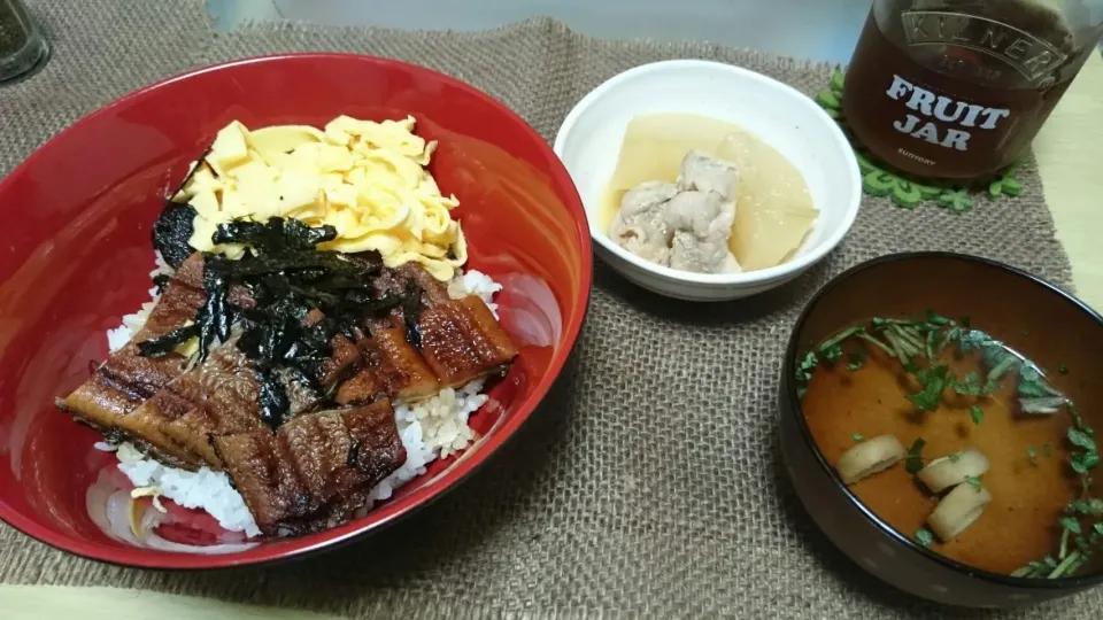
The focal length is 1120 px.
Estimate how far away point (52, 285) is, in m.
0.372
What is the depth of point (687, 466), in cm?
39.3
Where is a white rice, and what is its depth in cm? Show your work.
Location: (410, 418)
Edges: (121, 466), (486, 397)
Apparent size = sqrt((486 - 121)^2 + (466 - 397)^2) = 371 px
Real size: about 12.1 cm
Distance = focal length * real size / apparent size = 1120 * 12.1 / 371 = 36.5 cm
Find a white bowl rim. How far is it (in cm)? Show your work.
Location: (723, 277)
Edges: (576, 105), (842, 238)
Apparent size = sqrt((842 - 576)^2 + (238 - 105)^2) = 297 px
Real size: about 10.9 cm
Distance = focal length * real size / apparent size = 1120 * 10.9 / 297 = 41.1 cm
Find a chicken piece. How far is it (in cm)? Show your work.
Location: (683, 217)
Edges: (624, 247), (734, 191)
Apparent size = sqrt((734 - 624)^2 + (247 - 191)^2) = 123 px
Real size: about 4.7 cm
Distance = focal length * real size / apparent size = 1120 * 4.7 / 123 = 42.8 cm
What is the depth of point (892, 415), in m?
0.375
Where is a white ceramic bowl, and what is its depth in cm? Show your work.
Location: (730, 106)
Edges: (560, 126), (861, 195)
Apparent size = sqrt((861 - 560)^2 + (195 - 126)^2) = 309 px
Real size: about 12.8 cm
Distance = focal length * real size / apparent size = 1120 * 12.8 / 309 = 46.4 cm
